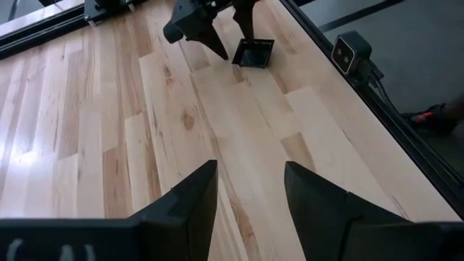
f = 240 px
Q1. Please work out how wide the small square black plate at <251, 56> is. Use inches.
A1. 2.3

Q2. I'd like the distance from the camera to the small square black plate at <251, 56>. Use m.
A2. 0.407

